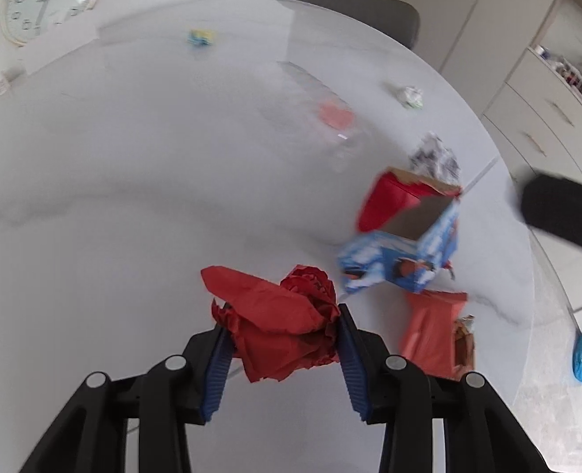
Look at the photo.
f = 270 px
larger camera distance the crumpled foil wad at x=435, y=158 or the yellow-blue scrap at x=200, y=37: the yellow-blue scrap
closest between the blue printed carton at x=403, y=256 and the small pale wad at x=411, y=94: the blue printed carton
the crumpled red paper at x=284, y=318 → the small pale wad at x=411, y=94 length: 0.373 m
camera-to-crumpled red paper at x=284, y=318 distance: 0.092 m
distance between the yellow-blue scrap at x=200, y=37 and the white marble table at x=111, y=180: 0.292 m
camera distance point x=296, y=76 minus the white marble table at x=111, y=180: 0.115 m
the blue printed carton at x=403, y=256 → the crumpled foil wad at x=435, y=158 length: 0.120 m
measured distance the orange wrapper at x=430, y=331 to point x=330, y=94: 0.296 m
